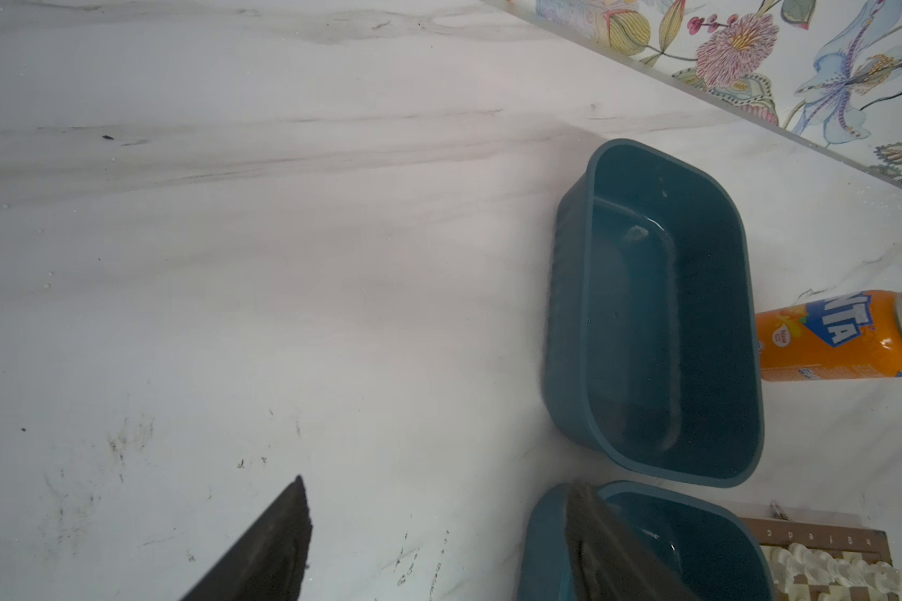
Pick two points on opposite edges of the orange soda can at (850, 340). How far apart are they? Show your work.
Actual size ≈ 6.5 cm
Edge pixels: (849, 294), (852, 378)
Apparent size = √((852 − 849)² + (378 − 294)²) = 84 px
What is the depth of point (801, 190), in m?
0.475
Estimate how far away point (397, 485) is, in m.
0.245
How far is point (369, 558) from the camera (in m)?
0.230
